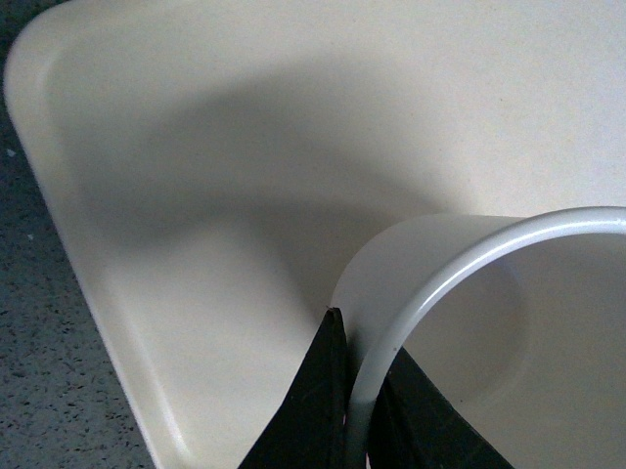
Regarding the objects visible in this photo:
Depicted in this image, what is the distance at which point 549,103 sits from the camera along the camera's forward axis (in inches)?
6.50

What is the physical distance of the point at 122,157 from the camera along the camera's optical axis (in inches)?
6.00

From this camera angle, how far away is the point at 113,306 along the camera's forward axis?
0.155m

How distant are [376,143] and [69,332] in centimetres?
15.0

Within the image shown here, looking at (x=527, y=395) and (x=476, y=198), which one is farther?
(x=476, y=198)

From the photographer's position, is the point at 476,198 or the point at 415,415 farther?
the point at 476,198

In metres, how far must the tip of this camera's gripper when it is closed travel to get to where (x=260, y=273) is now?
0.069

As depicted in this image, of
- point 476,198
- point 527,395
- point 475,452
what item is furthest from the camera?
point 476,198

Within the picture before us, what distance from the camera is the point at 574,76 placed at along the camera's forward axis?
0.543ft

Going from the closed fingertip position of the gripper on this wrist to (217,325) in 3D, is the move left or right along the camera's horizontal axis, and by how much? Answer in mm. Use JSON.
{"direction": "left", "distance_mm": 48}

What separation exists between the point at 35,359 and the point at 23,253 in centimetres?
4.4

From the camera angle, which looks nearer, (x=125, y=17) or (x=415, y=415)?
(x=415, y=415)

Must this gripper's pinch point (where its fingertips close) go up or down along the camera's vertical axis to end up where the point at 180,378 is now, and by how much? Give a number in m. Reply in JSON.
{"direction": "down", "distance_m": 0.036}

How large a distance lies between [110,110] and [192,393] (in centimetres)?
11.8

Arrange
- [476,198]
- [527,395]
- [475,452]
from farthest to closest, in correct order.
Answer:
[476,198] → [527,395] → [475,452]

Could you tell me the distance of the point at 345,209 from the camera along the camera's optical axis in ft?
0.529

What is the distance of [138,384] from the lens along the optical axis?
0.157 metres

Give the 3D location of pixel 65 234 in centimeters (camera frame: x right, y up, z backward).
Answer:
(-9.7, 0.2, -15.2)

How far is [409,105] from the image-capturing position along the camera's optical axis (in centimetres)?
16.1

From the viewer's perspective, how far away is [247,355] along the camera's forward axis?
0.165 meters

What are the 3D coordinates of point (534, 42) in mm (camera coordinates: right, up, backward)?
(94, 84, -164)

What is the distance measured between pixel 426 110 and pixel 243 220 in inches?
3.49

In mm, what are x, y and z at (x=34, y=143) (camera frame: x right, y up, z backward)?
(-107, 37, -149)

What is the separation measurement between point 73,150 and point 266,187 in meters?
0.076

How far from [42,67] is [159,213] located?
71mm

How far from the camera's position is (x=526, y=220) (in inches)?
2.68

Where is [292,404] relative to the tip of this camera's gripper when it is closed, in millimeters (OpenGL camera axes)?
(-12, -6, 36)
